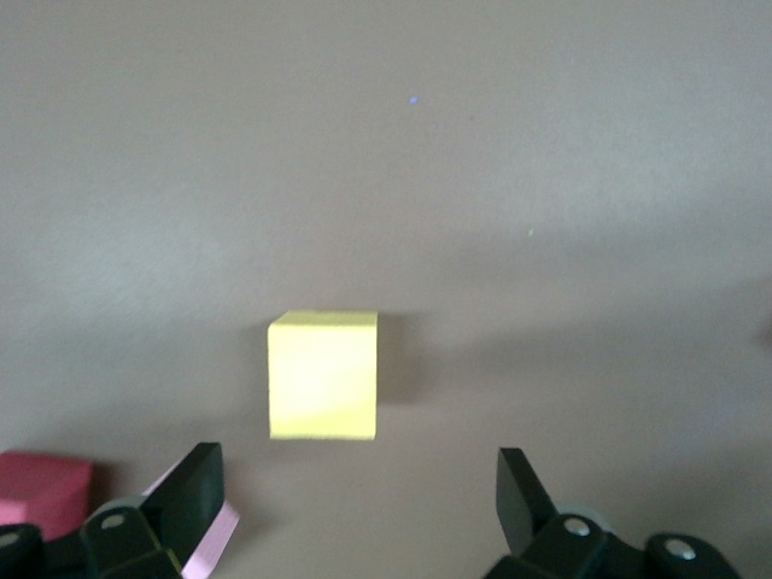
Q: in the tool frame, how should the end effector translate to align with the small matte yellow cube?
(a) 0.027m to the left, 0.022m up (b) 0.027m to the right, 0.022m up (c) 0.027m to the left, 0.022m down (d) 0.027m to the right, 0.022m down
a
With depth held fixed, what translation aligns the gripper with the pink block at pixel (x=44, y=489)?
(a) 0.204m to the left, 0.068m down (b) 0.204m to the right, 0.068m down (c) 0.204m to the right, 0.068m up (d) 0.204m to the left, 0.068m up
a
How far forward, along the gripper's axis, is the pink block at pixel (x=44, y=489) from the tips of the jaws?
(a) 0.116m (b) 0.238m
a
